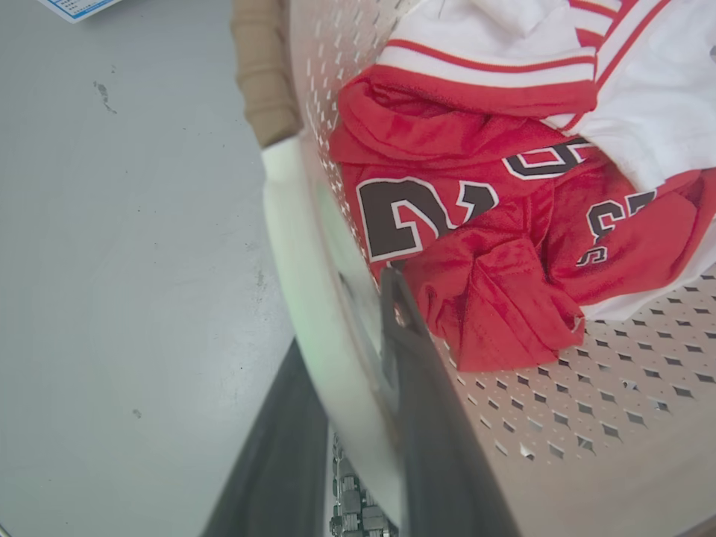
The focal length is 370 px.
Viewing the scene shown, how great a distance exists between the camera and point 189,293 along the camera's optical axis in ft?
1.483

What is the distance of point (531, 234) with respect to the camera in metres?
0.251

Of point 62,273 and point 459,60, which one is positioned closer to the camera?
point 459,60

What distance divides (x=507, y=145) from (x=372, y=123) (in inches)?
3.20

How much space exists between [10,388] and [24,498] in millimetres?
151

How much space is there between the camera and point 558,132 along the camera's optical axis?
0.690 ft

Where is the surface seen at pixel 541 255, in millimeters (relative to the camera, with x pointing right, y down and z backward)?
(133, -9, -259)

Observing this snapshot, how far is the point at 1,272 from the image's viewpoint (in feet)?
1.500

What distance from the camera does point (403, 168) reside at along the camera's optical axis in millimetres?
210

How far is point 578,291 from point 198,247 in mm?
417

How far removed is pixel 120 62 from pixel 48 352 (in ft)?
1.243

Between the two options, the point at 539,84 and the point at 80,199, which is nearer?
the point at 539,84

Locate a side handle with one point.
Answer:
(314, 298)

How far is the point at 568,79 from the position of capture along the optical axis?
0.182 metres

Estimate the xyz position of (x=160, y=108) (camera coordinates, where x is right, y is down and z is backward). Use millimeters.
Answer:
(-239, -194, -441)

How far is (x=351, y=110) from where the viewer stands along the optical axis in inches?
7.69

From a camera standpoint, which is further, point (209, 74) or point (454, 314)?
point (209, 74)

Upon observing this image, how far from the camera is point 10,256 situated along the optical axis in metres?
0.455
